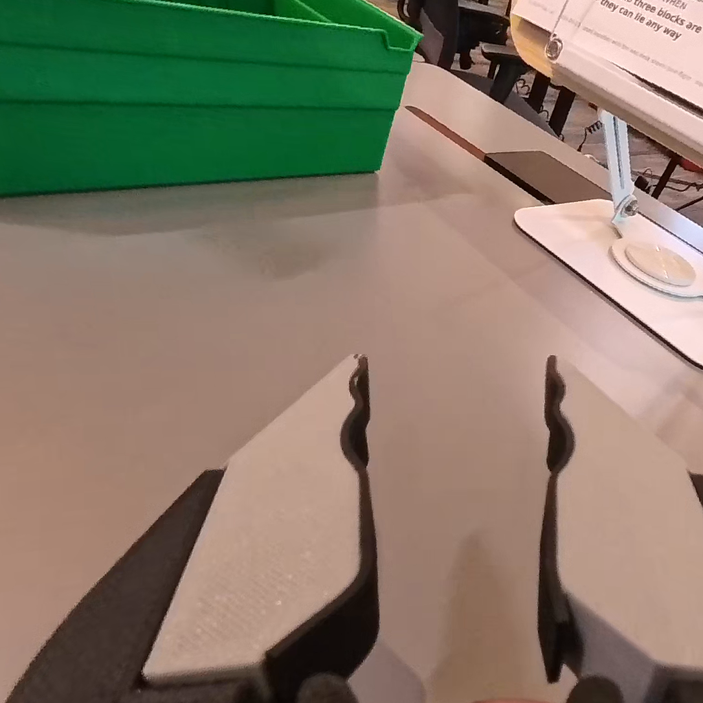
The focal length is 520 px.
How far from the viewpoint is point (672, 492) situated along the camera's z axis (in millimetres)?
76

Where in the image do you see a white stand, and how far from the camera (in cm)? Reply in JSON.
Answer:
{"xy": [664, 286], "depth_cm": 37.7}

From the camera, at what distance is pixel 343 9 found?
1.507ft

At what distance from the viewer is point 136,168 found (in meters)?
0.364

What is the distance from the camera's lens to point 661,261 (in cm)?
40.1

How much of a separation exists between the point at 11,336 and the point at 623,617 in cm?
26.9

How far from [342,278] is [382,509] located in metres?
0.166

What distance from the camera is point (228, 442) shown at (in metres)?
0.228

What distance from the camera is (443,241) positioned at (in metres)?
0.391

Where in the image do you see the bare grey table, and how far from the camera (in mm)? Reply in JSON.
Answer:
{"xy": [107, 360], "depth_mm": 257}

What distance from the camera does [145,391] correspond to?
0.245 meters

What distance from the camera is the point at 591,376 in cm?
29.4

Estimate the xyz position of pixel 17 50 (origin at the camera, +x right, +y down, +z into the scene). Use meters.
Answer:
(-0.147, -0.136, 0.299)

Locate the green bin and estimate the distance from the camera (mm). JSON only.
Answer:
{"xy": [140, 111], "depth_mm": 342}

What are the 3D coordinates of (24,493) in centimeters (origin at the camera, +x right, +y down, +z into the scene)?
(-10.9, 5.1, 20.3)

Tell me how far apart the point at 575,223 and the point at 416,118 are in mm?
229
